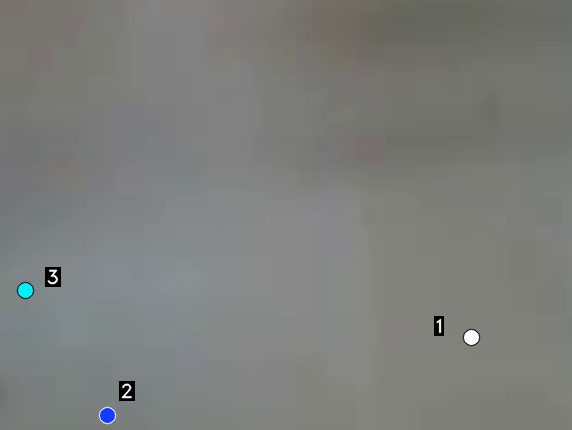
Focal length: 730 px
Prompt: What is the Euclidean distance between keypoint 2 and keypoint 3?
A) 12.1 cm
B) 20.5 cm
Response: A) 12.1 cm

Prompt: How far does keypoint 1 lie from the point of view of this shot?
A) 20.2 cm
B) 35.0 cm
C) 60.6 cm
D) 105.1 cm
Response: C) 60.6 cm

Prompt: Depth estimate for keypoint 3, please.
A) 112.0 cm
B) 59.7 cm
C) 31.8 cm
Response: B) 59.7 cm

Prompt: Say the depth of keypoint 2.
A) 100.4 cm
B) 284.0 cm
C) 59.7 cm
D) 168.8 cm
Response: C) 59.7 cm

